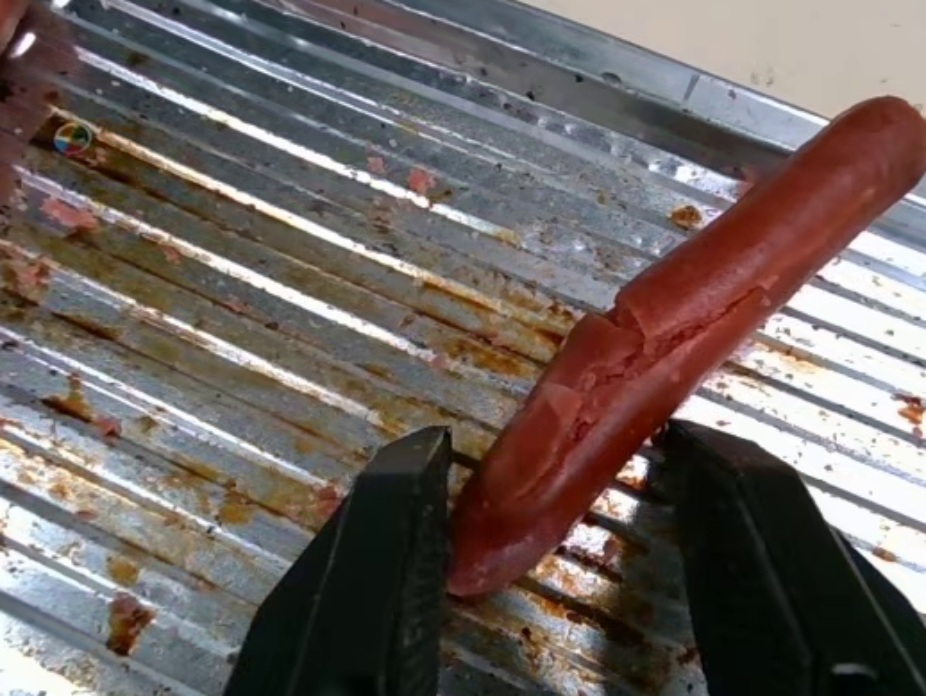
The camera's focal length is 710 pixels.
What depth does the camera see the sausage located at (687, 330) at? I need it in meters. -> 0.099 meters
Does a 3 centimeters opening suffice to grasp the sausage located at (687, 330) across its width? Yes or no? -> yes
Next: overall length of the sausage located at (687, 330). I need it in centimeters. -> 9.5 centimeters
